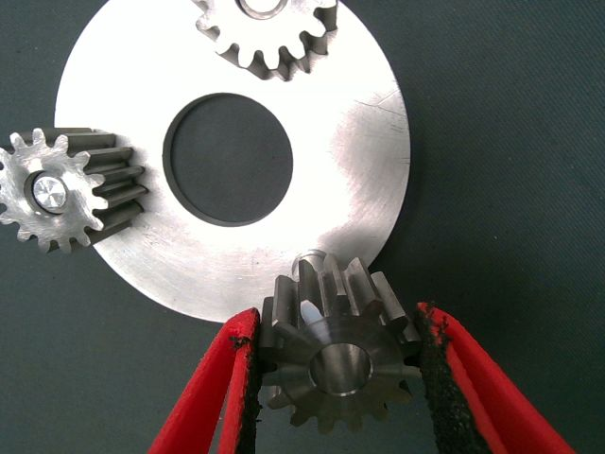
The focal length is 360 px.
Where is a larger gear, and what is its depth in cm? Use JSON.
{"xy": [338, 336], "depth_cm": 8.3}
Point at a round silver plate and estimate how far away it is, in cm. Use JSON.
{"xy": [142, 63], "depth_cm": 13.0}
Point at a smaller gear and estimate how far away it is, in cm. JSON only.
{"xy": [70, 191], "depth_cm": 11.6}
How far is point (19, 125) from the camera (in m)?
0.145
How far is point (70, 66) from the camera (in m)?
0.132
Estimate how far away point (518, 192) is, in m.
0.143
